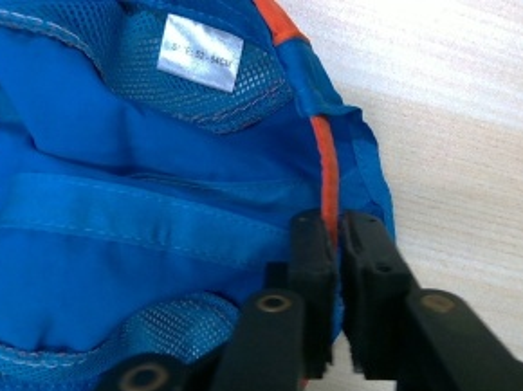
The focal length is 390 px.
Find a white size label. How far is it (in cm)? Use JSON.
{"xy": [199, 51], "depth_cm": 11.4}
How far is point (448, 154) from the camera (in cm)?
13.8
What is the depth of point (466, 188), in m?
0.139
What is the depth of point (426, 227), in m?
0.140
